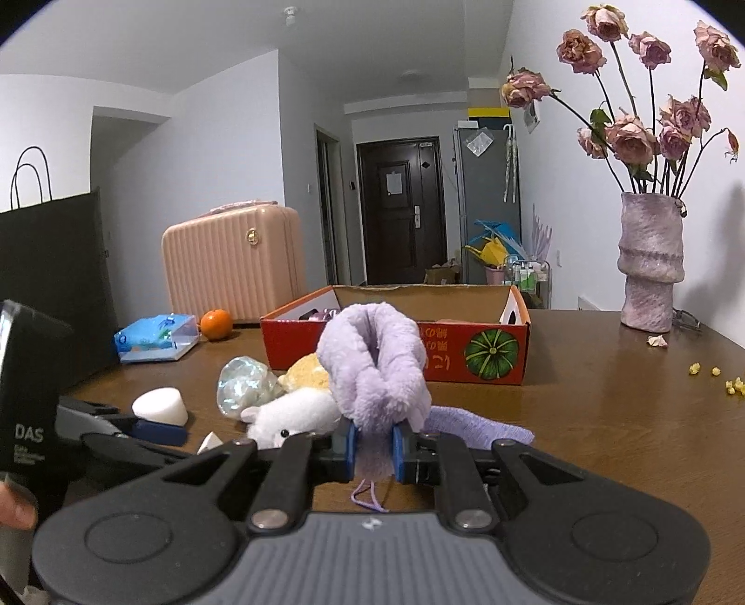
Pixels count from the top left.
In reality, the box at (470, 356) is 6 cm wide.
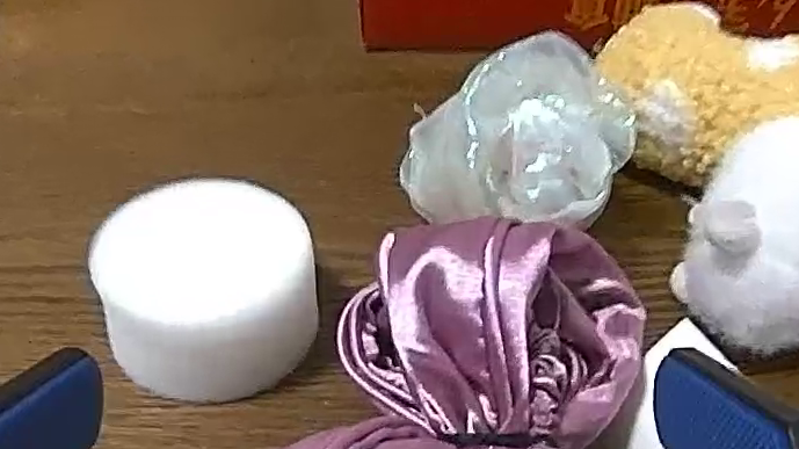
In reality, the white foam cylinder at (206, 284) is 6 cm wide.
